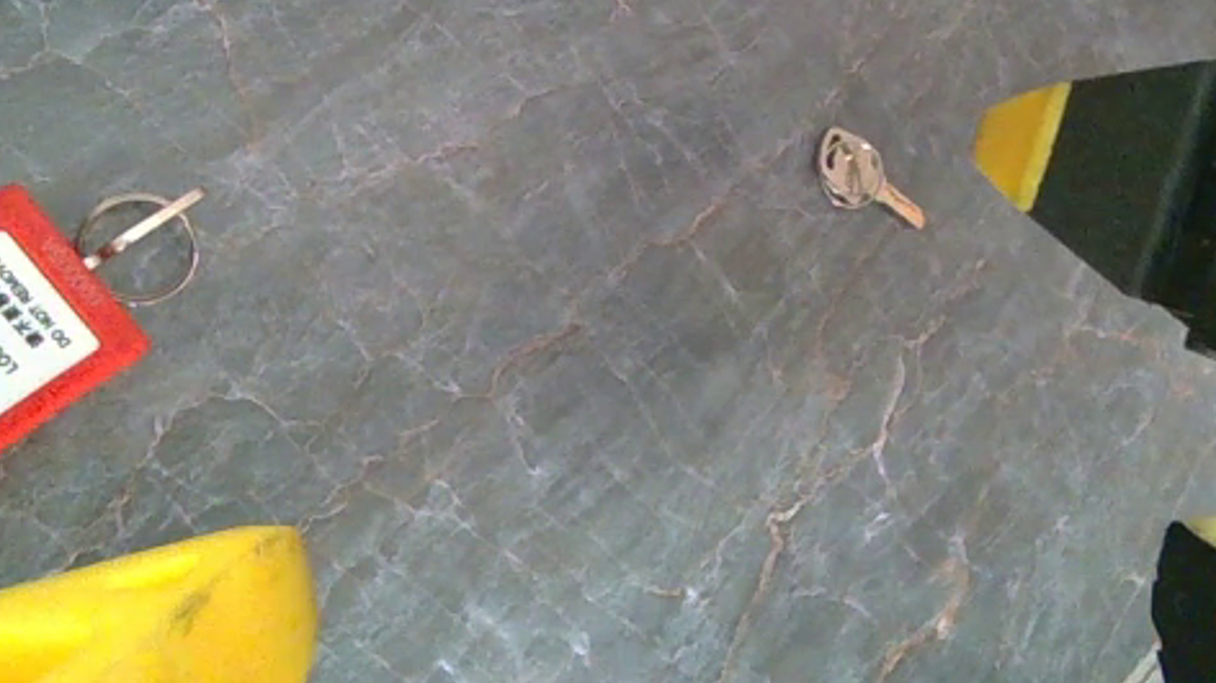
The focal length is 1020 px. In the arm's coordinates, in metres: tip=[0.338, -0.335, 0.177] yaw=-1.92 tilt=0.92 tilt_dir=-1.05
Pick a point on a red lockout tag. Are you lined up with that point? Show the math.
Red lockout tag: pixel (16, 331)
Going straight down, the gripper lands at: (256, 482)
Offset right in the picture ≈ -0.048 m
Offset up in the picture ≈ 0.029 m
Picture right, in the arm's axes = (cos(yaw), sin(yaw)) = (cos(-1.92), sin(-1.92)) = (-0.342, -0.940)
Picture up, in the arm's axes = (-sin(yaw), cos(yaw)) = (0.940, -0.342)
Move = offset right * picture right + offset up * picture up = -0.048 * (-0.342, -0.940) + 0.029 * (0.940, -0.342) = (0.044, 0.035) m
Target = tip + move = (0.338, -0.335) + (0.044, 0.035) = (0.382, -0.300) m
Distance to move = sqrt(0.044^2 + 0.035^2) = 0.056 m
Lined up (within 0.02 m)? 0.056 >= 0.02, so no
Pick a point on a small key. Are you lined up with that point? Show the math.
Small key: pixel (851, 168)
Going straight down, the gripper lands at: (256, 482)
Offset right in the picture ≈ 0.178 m
Offset up in the picture ≈ 0.092 m
Picture right, in the arm's axes = (cos(yaw), sin(yaw)) = (cos(-1.92), sin(-1.92)) = (-0.342, -0.940)
Picture up, in the arm's axes = (-sin(yaw), cos(yaw)) = (0.940, -0.342)
Move = offset right * picture right + offset up * picture up = 0.178 * (-0.342, -0.940) + 0.092 * (0.940, -0.342) = (0.026, -0.199) m
Target = tip + move = (0.338, -0.335) + (0.026, -0.199) = (0.364, -0.534) m
Distance to move = sqrt(0.026^2 + (-0.199)^2) = 0.201 m
Lined up (within 0.02 m)? 0.201 >= 0.02, so no
